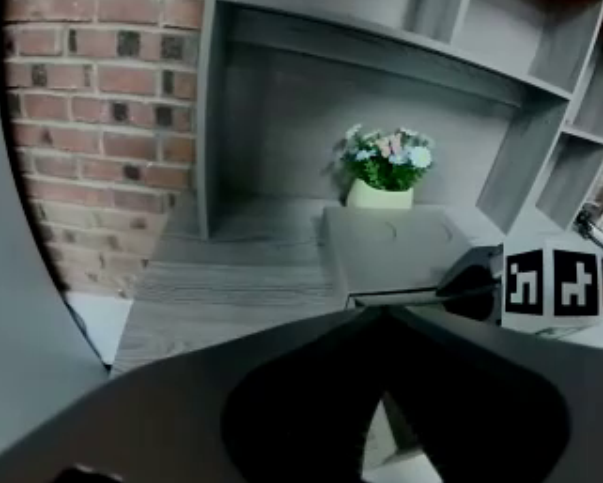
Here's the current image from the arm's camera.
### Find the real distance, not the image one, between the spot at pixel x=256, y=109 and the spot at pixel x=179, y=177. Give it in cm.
20.7

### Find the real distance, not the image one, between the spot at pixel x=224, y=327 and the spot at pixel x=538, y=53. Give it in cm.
75.1

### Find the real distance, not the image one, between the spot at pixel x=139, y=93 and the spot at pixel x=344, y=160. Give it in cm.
37.9

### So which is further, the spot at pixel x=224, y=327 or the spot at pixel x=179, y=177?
spot at pixel x=179, y=177

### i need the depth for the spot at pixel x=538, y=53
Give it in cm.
36.7

